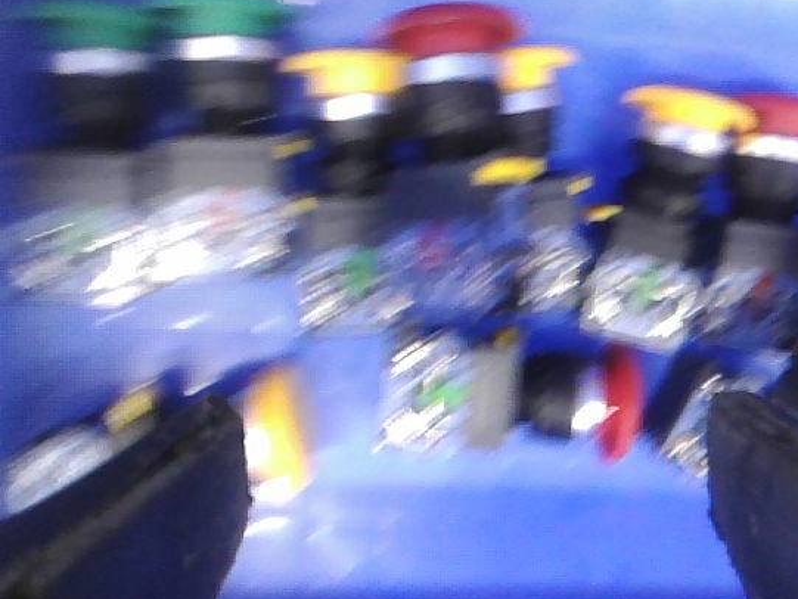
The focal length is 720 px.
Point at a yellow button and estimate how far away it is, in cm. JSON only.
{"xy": [339, 71], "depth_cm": 18.9}
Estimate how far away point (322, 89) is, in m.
0.19
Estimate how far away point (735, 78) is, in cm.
24.0
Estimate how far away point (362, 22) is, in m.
0.23
